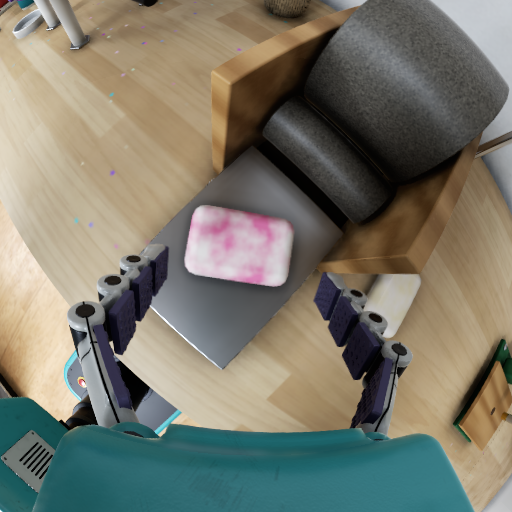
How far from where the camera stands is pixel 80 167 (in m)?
0.235

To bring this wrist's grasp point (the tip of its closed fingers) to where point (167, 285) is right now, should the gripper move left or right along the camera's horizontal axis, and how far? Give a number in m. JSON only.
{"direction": "left", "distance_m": 0.073}

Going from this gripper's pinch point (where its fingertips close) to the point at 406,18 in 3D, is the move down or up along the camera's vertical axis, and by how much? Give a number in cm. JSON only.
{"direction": "up", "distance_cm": 17.5}

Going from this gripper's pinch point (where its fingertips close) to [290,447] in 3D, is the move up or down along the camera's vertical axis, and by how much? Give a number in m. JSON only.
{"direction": "down", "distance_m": 0.022}

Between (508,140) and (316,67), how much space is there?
0.177 meters

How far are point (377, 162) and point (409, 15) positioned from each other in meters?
0.136

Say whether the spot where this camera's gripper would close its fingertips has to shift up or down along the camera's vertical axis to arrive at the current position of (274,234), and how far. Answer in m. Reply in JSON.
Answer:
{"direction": "up", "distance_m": 0.033}

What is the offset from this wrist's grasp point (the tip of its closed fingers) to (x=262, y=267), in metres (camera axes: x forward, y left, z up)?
(0.056, -0.012, 0.006)

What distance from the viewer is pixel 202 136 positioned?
0.849 feet

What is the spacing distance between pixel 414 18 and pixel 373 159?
0.442 feet

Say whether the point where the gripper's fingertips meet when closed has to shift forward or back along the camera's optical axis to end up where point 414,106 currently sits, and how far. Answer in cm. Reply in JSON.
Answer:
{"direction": "back", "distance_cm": 2.0}

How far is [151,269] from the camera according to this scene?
0.118m

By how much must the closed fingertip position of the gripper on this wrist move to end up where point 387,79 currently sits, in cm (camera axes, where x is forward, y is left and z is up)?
(-2.2, -9.5, 13.5)

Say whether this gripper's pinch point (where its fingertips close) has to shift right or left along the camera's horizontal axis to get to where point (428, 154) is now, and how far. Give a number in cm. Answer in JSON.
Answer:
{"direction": "right", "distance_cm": 13.2}

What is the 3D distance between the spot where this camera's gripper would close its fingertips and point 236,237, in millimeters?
63

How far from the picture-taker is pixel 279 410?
0.835 feet

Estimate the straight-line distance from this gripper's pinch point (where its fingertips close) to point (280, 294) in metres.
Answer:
0.090

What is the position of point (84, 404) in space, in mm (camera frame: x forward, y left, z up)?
(473, 444, -385)

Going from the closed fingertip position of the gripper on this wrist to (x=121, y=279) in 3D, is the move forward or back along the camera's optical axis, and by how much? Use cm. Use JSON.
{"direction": "back", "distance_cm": 4.9}

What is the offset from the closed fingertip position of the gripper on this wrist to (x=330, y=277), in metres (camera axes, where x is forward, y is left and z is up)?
(0.002, -0.052, 0.002)
